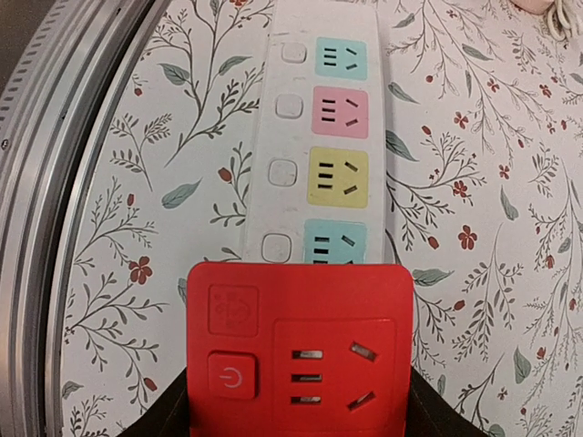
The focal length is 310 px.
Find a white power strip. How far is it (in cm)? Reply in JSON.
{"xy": [316, 205], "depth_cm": 16.8}
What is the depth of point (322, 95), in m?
0.18
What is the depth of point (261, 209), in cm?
16.8
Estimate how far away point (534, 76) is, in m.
0.23
